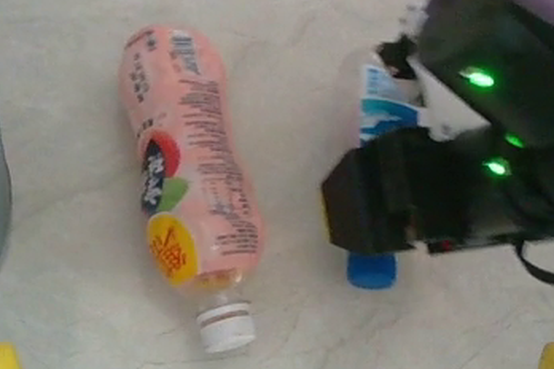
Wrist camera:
Drawing a vertical line through the pink bottle near x=204, y=226, how many of the blue cap near x=370, y=272 and the pink bottle near x=204, y=226 lie strictly to its right in the picture: one or none?
Answer: one
For someone opposite the camera, to bring the blue cap near x=370, y=272 closer to the pink bottle near x=204, y=226, should I say move it to your left or right?
Answer: right
